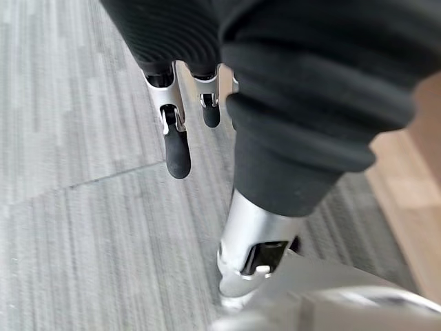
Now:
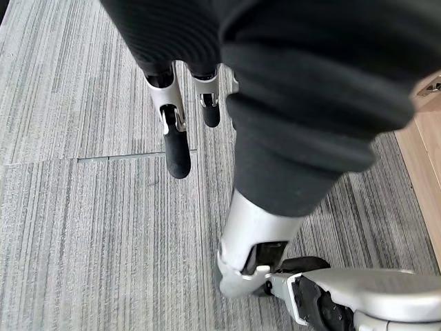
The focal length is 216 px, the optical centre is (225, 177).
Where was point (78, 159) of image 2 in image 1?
[71, 187]
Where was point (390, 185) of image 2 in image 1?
hidden
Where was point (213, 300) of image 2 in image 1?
[208, 281]
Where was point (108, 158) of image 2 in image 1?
[96, 181]
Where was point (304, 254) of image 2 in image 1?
hidden
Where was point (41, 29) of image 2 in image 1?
[10, 74]
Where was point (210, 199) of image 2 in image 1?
[191, 200]
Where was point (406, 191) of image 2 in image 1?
hidden
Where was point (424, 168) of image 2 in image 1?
hidden
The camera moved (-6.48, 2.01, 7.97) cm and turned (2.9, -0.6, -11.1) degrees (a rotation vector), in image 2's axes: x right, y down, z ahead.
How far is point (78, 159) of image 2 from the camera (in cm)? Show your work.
Match in image 1: (71, 187)
Lens distortion: small
Without the rotation = (71, 187) rotated by (-2.9, 0.6, 11.1) degrees = (74, 168)
Shift in y = 168 - 159 = 9 px, too small to triangulate
Depth ≈ 55.1 cm
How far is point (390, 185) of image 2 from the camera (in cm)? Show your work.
Match in image 1: hidden, so can't triangulate
Depth ≈ 51.2 cm
